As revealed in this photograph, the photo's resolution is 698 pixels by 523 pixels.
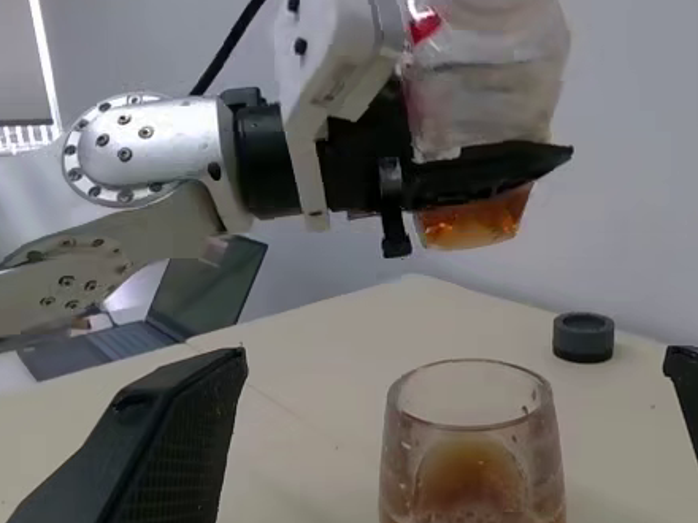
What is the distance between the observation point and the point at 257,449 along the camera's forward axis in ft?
1.610

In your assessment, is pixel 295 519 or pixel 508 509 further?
pixel 295 519

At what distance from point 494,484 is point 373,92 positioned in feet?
0.457

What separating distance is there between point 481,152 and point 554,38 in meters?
0.047

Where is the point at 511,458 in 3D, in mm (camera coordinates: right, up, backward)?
(53, -64, -196)

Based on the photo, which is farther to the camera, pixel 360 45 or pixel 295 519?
pixel 295 519

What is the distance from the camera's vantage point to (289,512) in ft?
1.338

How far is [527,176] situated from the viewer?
0.251 meters

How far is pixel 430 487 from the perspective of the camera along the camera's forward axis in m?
0.199

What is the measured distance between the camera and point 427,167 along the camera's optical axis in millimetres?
248

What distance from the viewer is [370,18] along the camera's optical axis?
0.642ft

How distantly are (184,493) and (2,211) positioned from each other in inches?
8.50

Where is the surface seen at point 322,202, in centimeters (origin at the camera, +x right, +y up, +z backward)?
(-1.0, 2.4, -25.9)

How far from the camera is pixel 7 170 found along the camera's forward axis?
0.259 m

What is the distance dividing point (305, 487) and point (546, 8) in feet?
1.133

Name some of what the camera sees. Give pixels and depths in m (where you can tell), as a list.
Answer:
- drink (468,222): 0.271 m
- wine glass (471,507)
- bottle (486,49): 0.219 m

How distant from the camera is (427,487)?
0.656 feet

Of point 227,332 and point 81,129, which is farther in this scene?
point 227,332
